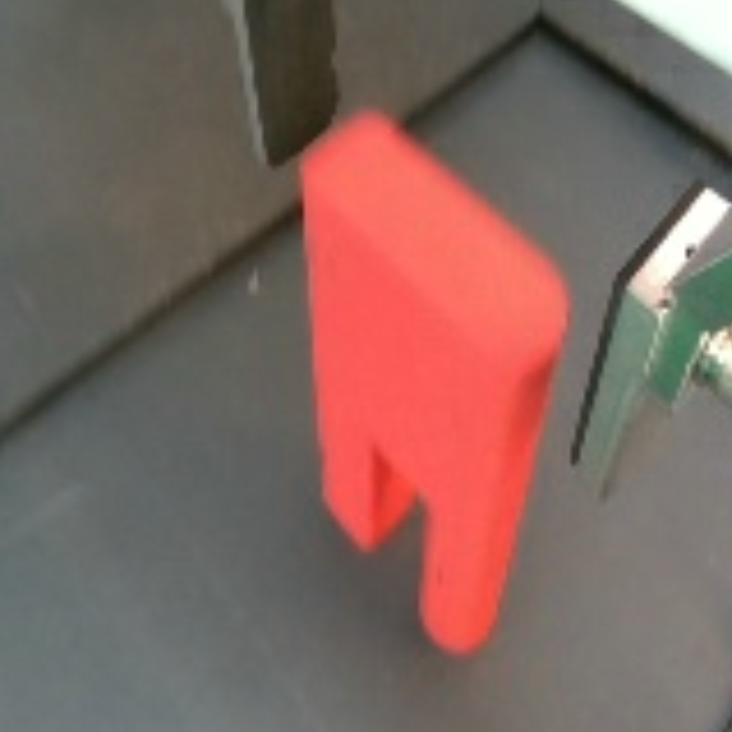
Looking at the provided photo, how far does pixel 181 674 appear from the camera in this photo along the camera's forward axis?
20.8cm

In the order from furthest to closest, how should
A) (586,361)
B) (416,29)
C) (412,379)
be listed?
(416,29) → (586,361) → (412,379)

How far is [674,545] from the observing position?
226 mm

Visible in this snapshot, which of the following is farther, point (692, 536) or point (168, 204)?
point (168, 204)

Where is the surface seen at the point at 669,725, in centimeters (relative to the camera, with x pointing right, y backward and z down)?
(8.7, -19.8, 7.7)

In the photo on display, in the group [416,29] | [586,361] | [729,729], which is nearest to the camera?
[729,729]

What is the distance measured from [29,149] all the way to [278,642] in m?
0.147

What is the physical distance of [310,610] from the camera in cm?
21.7

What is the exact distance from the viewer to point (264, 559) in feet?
0.741

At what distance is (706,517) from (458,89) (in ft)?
0.617

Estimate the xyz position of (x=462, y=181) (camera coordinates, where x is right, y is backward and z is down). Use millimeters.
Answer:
(42, -311, -60)

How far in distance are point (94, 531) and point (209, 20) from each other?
0.476 ft

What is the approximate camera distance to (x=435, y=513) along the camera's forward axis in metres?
0.177

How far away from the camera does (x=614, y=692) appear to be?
20.3 centimetres

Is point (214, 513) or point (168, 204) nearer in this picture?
point (214, 513)

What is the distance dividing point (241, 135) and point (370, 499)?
129 millimetres

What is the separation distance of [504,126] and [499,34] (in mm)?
39

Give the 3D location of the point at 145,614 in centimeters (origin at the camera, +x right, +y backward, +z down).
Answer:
(-6.6, -21.8, 5.6)

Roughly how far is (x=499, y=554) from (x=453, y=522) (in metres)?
0.018

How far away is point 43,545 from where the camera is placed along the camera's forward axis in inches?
9.01

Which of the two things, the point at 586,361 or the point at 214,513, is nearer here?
the point at 214,513

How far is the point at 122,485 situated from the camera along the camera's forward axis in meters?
0.239

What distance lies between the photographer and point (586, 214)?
0.301 metres
